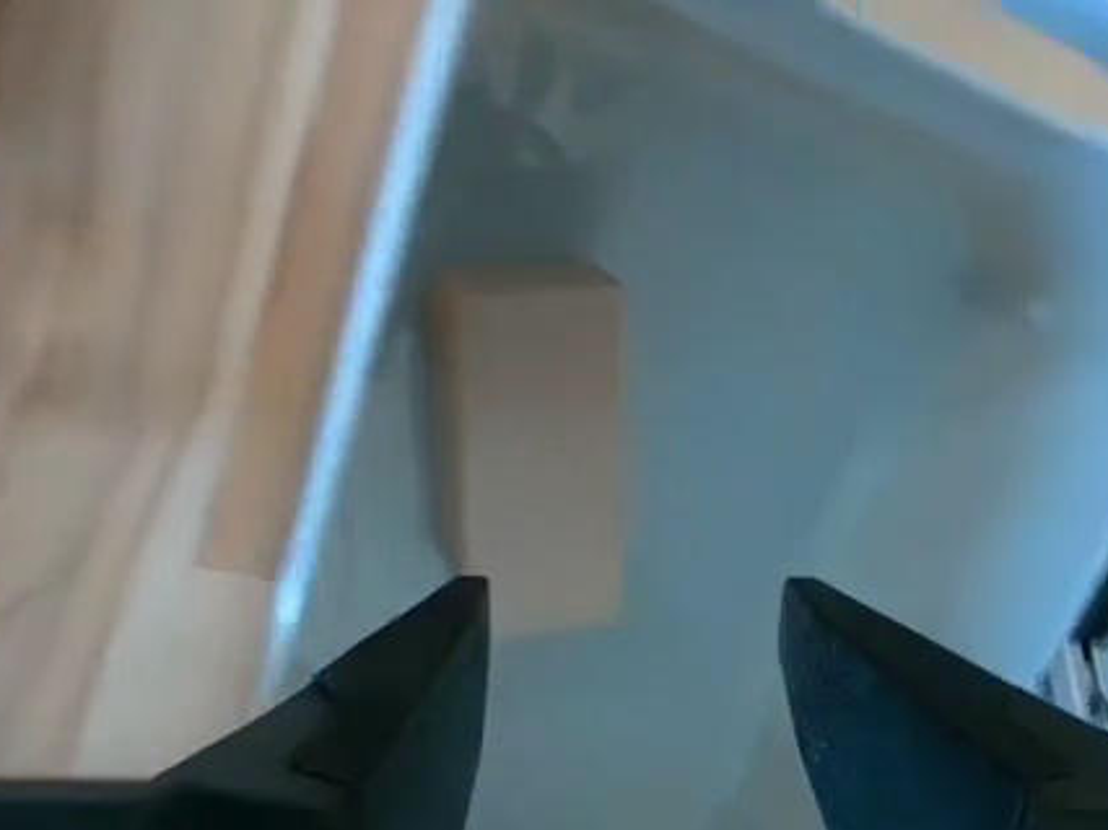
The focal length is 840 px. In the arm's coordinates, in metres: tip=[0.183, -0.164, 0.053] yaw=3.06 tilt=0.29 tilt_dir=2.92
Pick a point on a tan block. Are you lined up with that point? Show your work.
Tan block: at (530, 450)
Where the gripper would land: (557, 491)
Error right in the image ≈ -0.005 m
Error up in the image ≈ 0.008 m
Image right, in the arm's axes = (cos(yaw), sin(yaw)) = (cos(3.06), sin(3.06)) = (-0.997, 0.082)
Image up, in the arm's axes = (-sin(yaw), cos(yaw)) = (-0.082, -0.997)
Move = error right × image right + error up × image up = -0.005 × (-0.997, 0.082) + 0.008 × (-0.082, -0.997) = (0.004, -0.008) m
Goal = tip + move = (0.183, -0.164) + (0.004, -0.008) = (0.187, -0.172) m
Distance to move = √(0.004² + (-0.008)²) = 0.009 m
Lined up (within 0.02 m)? 0.009 < 0.02, so yes
